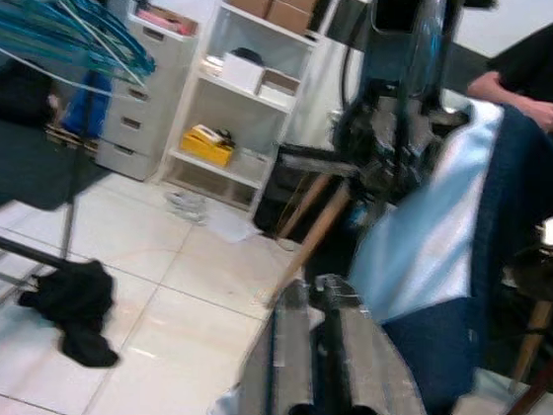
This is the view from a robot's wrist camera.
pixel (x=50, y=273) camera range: 108.2 centimetres
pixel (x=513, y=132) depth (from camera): 23.4 centimetres
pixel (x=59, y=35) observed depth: 76.0 centimetres
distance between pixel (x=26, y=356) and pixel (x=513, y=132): 112.4 centimetres
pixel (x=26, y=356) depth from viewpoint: 96.8 centimetres
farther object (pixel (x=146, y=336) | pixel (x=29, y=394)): pixel (x=146, y=336)
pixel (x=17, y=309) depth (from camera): 106.4 centimetres
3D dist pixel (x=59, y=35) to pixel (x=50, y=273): 63.2 centimetres
